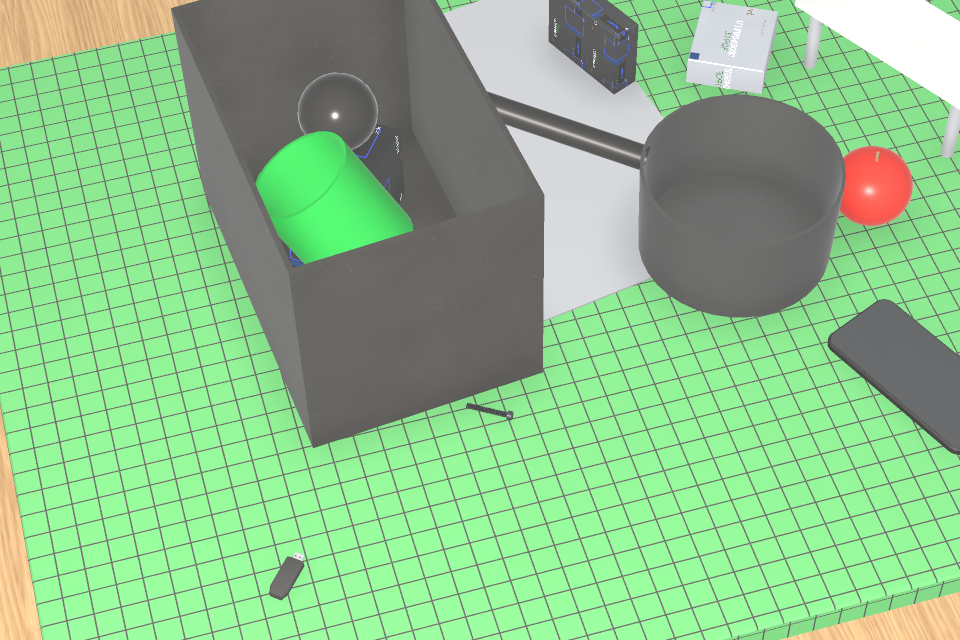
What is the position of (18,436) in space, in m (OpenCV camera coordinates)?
(-0.374, 0.094, 1.722)

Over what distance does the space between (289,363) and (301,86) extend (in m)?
0.27

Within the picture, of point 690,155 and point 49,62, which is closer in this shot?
point 690,155

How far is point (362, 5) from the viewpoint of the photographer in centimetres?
178.1

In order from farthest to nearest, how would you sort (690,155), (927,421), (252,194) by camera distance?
(690,155)
(927,421)
(252,194)

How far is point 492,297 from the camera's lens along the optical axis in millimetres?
1648

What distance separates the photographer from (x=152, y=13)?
2927mm

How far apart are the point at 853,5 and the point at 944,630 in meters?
0.76

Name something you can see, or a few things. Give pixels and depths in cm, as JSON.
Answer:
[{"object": "plug", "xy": [286, 576], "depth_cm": 162.6}, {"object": "pot", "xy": [722, 195], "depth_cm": 186.2}]

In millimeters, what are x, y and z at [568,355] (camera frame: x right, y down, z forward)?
(73, 29, 1763)

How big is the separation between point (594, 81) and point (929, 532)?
549 millimetres

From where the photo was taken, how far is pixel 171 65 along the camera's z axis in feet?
6.50

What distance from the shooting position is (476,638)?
1.60 meters

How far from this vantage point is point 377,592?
1625mm

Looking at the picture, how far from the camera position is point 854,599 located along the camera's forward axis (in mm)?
1614

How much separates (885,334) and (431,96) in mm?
430

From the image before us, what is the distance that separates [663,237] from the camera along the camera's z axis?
1.75 meters

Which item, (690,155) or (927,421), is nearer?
(927,421)
